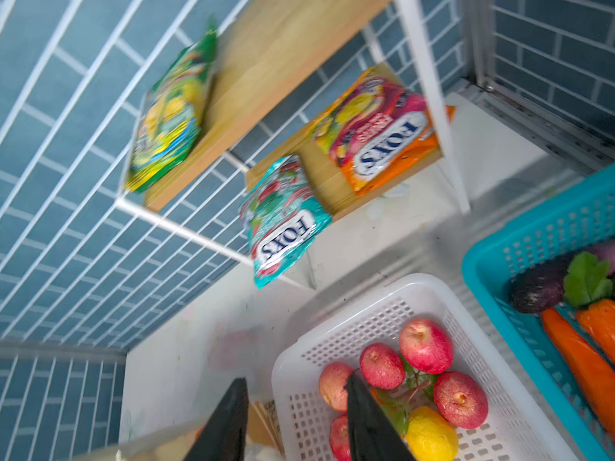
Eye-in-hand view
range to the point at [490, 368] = 25.5 centimeters
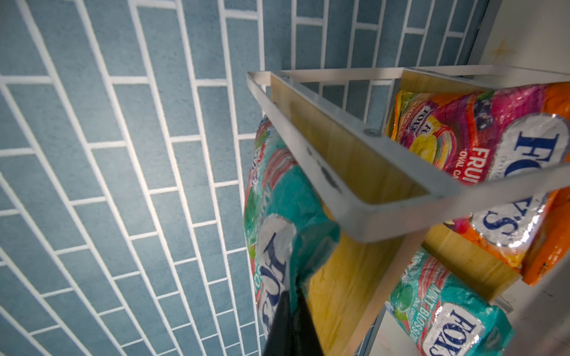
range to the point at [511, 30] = 27.6 centimeters
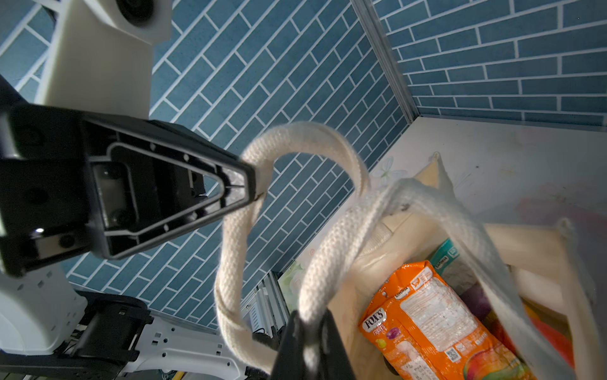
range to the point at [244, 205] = 9.2 centimeters
